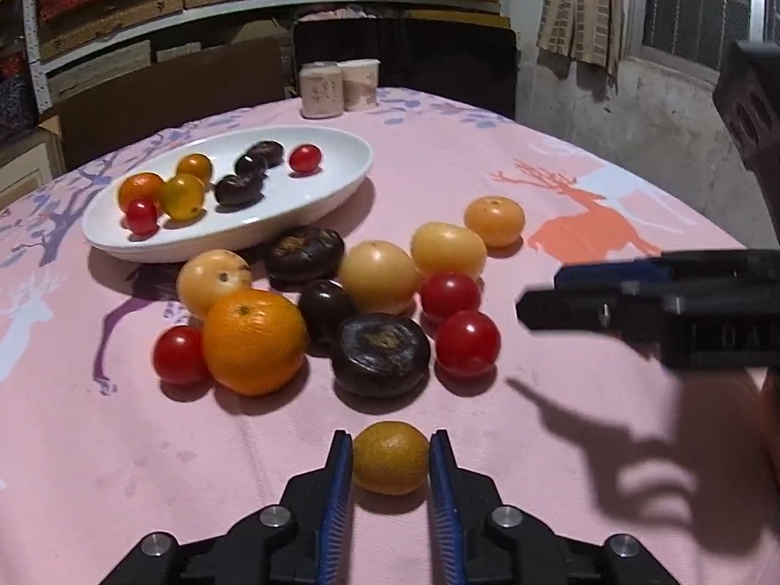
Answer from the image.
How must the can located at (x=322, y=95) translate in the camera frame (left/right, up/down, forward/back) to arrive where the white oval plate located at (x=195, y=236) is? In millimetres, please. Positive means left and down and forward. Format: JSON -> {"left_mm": 11, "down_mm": 316, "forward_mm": -299}
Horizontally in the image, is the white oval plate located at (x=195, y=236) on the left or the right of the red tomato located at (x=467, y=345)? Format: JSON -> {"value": "left"}
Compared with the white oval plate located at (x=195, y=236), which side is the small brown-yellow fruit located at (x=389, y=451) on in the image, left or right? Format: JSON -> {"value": "right"}
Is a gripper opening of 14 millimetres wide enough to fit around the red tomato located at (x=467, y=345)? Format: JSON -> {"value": false}
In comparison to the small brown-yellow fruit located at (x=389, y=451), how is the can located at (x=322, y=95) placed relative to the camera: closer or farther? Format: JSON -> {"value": "farther"}
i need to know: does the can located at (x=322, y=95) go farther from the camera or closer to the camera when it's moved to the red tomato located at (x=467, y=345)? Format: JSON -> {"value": "closer"}
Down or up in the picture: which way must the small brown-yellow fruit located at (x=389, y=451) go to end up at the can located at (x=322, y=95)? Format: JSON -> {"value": "up"}
